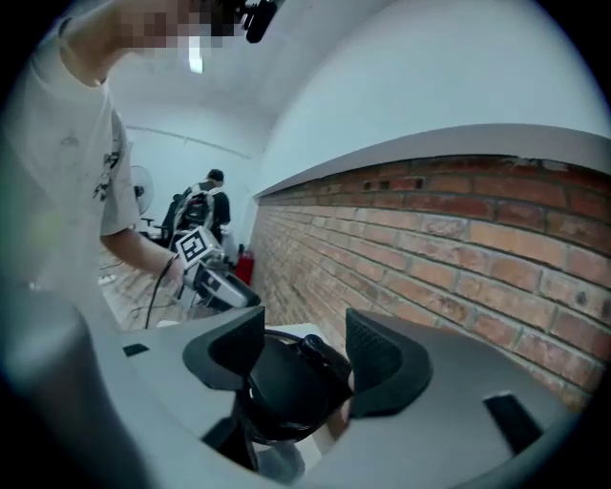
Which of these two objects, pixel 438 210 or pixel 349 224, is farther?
pixel 349 224

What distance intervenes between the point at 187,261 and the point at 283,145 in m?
1.341

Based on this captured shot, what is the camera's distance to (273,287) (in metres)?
1.093

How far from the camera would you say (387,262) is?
1.256 ft

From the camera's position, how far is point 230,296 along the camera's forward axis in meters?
0.235

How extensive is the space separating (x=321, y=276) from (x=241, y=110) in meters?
3.074

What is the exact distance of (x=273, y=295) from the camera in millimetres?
1069

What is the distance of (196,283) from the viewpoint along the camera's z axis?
0.224m

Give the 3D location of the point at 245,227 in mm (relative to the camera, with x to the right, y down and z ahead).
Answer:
(-1036, -208, 2414)

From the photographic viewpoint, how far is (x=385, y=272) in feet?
1.244

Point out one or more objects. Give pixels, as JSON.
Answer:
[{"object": "person", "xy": [221, 207]}]

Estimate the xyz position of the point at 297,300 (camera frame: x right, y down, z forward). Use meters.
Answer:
(-0.043, 0.331, 0.754)

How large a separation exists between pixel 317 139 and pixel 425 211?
0.572 m

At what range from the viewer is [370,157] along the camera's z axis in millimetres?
394

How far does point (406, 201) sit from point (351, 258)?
0.259 meters

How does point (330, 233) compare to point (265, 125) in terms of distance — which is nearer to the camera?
point (330, 233)

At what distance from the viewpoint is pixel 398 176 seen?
1.285 feet
